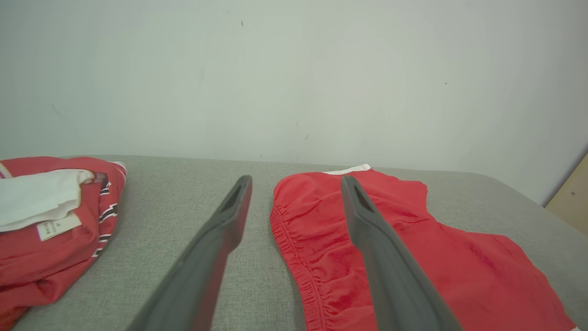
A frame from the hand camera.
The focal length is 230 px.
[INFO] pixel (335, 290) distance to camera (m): 0.19
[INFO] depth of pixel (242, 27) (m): 0.46
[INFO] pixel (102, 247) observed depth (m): 0.21
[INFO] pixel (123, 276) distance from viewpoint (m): 0.20
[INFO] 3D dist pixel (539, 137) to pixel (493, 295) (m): 0.91
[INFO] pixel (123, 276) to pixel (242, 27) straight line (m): 0.46
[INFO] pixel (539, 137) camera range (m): 0.78
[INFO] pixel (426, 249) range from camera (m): 0.27
